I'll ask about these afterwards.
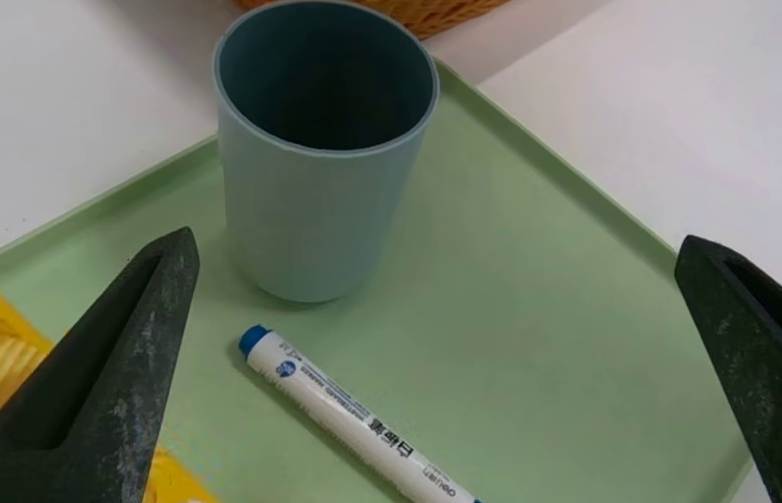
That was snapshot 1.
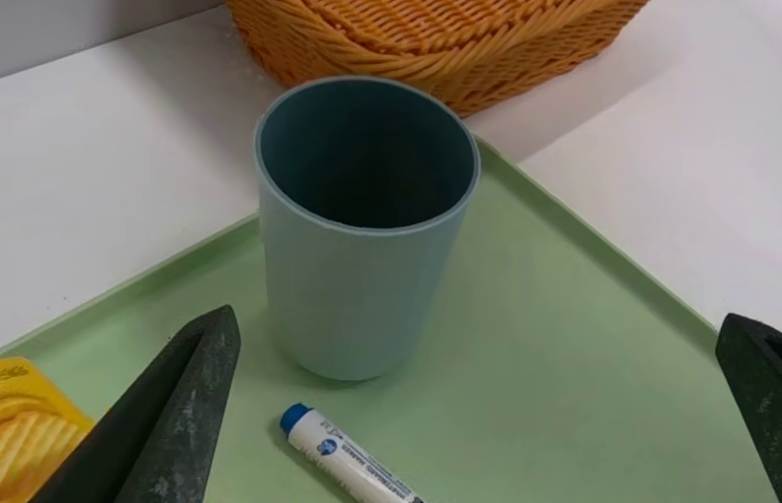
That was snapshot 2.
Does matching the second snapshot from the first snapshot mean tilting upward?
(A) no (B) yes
(B)
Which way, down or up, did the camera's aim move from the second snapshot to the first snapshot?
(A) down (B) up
(A)
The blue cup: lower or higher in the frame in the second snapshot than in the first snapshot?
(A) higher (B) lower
(B)
